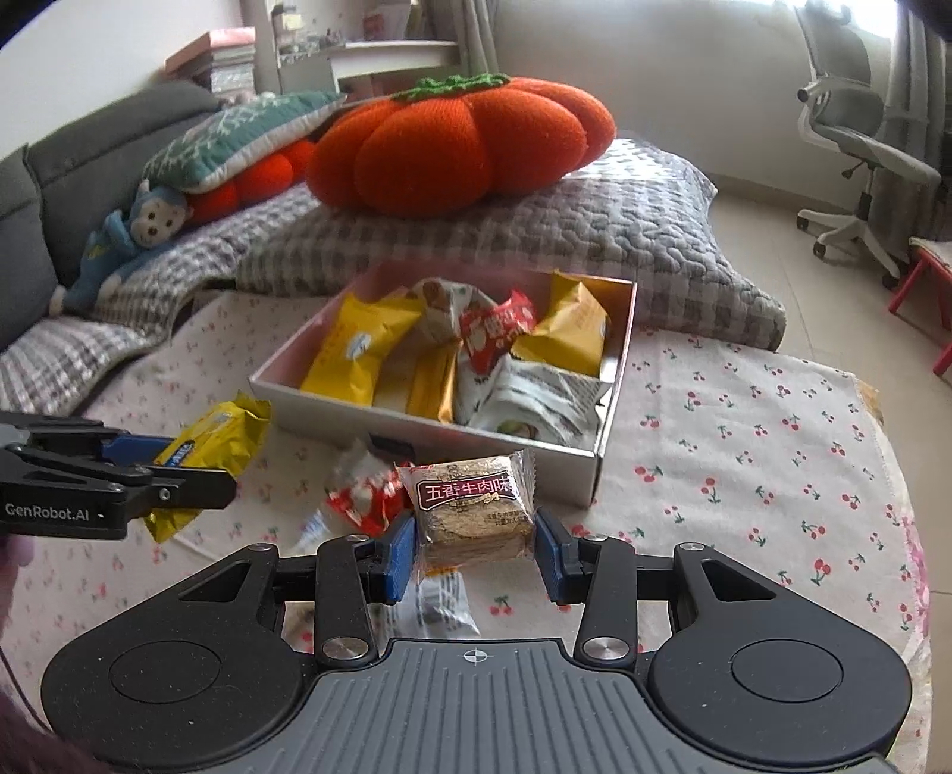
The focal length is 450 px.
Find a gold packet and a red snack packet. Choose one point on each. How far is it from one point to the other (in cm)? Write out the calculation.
Gold packet: pixel (434, 377), depth ≈ 31.5 cm
Red snack packet: pixel (491, 331), depth ≈ 30.9 cm
Offset in the image plane ≈ 5.1 cm
Depth offset = 31.5 - 30.9 = 0.6 cm
Total distance = sqrt(offset in the image plane^2 + depth offset^2) = sqrt(5.1^2 + 0.6^2) = 5.1 cm
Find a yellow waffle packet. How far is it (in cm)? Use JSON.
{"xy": [345, 369], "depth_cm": 30.4}
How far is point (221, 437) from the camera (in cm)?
18.3
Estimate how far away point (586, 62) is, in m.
1.554
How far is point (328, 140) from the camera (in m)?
0.423
